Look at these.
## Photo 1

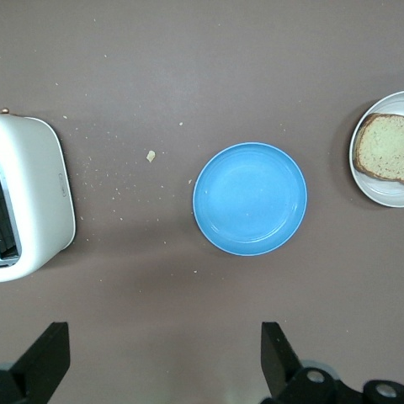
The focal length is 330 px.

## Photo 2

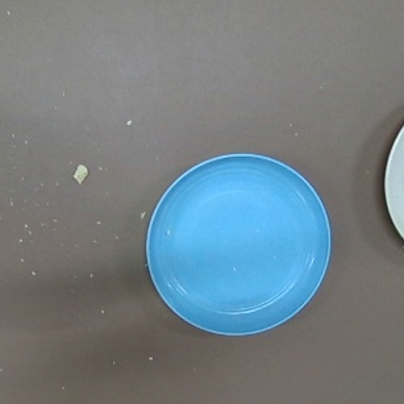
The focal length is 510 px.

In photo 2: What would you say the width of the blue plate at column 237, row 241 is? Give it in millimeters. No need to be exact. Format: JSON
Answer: {"answer_mm": 200}
